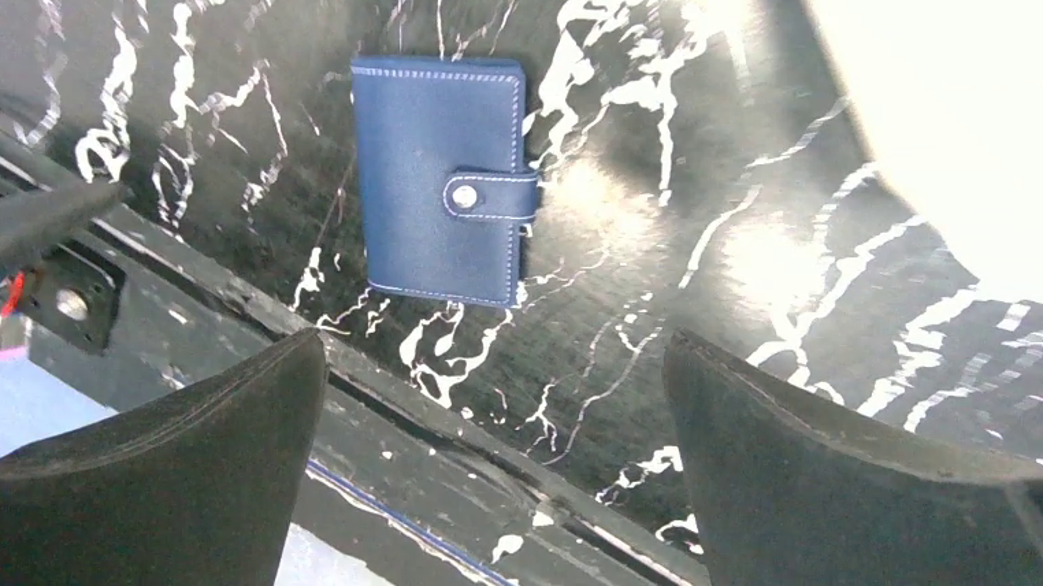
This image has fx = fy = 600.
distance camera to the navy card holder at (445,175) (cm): 25.3
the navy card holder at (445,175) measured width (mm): 80
